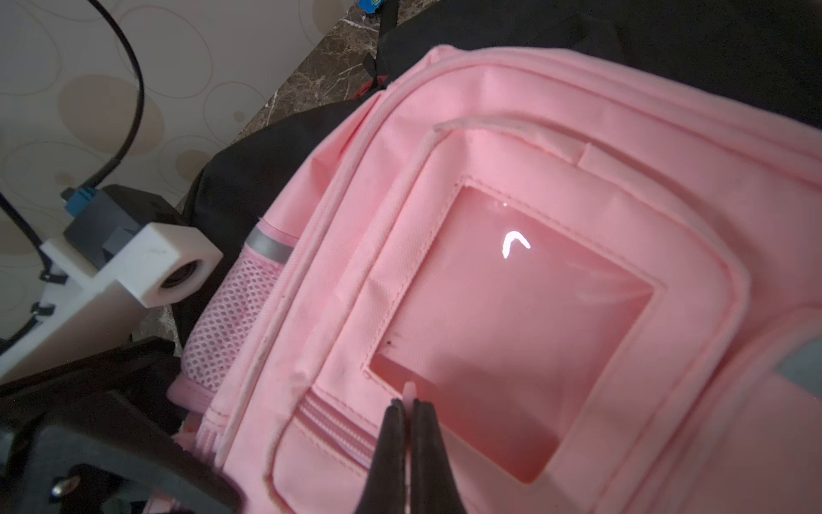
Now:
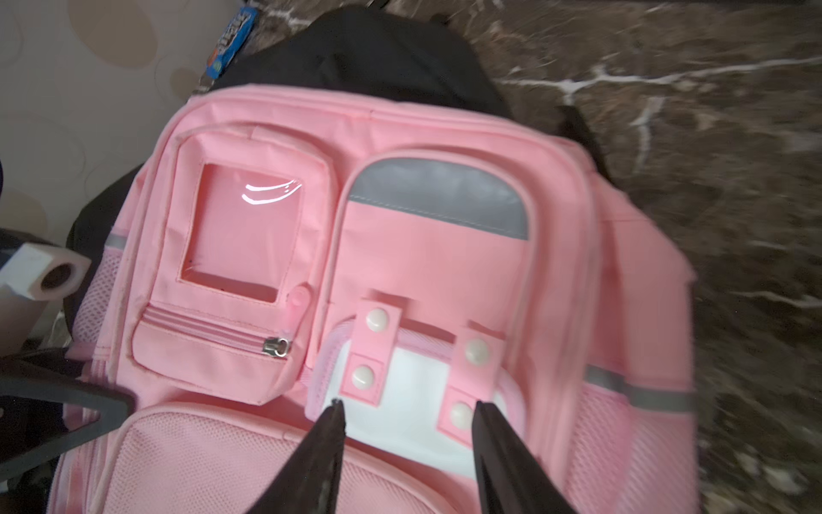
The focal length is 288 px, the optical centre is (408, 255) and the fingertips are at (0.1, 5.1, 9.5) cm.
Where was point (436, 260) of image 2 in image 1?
out of view
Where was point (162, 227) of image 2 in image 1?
[363, 274]
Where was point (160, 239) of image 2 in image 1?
[353, 292]
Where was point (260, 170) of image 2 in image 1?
[570, 233]
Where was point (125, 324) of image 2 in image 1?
[256, 395]
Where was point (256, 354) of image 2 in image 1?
out of view
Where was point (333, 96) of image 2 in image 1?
[745, 115]
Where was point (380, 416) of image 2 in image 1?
out of view
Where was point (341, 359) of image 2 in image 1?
out of view
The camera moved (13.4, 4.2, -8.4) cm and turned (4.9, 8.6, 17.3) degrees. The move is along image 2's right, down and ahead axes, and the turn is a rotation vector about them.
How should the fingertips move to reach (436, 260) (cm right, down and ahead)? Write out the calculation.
Same point in image 1: out of view, so can't triangulate
Depth by eye ≈ 16.6 cm
Right of the camera = (x - centre x) * depth / focal length = (436 - 408) * 16.6 / 288 = 1.6 cm
Down from the camera = (y - centre y) * depth / focal length = (260 - 255) * 16.6 / 288 = 0.3 cm
Offset = (right, down, depth) - fingertips = (1.6, 0.3, 16.6) - (0.1, 5.1, 9.5) = (1.5, -4.8, 7.1) cm
If I closed now, would that point be between the fingertips? no
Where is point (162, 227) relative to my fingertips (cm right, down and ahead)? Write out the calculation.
Same point in image 1: (363, 274)
Lens distortion: small
With the camera's turn undone = (363, 274) rotated by (-4.9, -8.6, -17.3) degrees = (329, 320)
Disparity in x = 329 - 162 = 167 px
Pixels from centre = 329 - 408 = -79 px
Depth = (focal length * move right - pixels from centre * move ahead) / disparity = (288 * 13.4 - (-79) * (-8.4)) / 167 = (3859.2 - 663.6) / 167 = 3195.6 / 167 = 19.1 cm
Right of the camera ≈ -16.3 cm
Down from the camera ≈ -1.7 cm
Offset = (right, down, depth) - fingertips = (-16.3, -1.7, 19.1) - (0.1, 5.1, 9.5) = (-16.4, -6.8, 9.6) cm
If I closed now, would that point be between the fingertips? no
